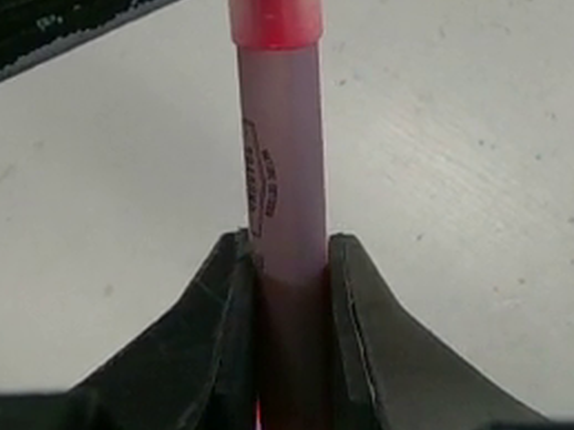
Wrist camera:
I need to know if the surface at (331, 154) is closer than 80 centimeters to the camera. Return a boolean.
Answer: true
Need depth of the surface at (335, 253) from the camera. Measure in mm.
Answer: 133 millimeters
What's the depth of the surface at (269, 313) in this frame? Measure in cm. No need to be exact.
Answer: 12 centimeters
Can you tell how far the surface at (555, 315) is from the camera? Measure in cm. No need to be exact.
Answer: 33 centimeters
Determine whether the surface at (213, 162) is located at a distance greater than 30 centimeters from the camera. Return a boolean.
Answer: true
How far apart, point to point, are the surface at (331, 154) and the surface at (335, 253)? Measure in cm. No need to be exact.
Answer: 25 centimeters
